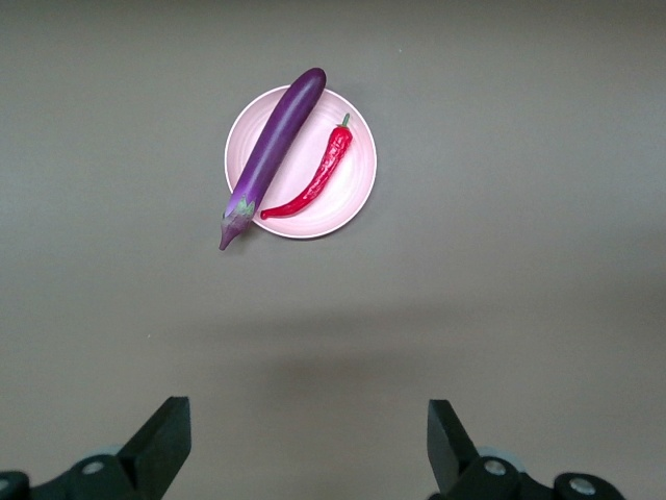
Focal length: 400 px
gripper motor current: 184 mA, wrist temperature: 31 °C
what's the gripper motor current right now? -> the gripper motor current is 184 mA.
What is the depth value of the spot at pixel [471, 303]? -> 56 cm.
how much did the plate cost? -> i can't tell the plate's price from a photo.
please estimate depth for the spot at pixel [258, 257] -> 56 cm.
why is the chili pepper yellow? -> the chili pepper is actually red, not yellow.
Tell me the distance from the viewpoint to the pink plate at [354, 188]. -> 54 cm.
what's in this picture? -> a long purple eggplant and a red chili pepper lie on a pink plate on a plain grey surface, with two dark gripper fingers at the bottom edge.
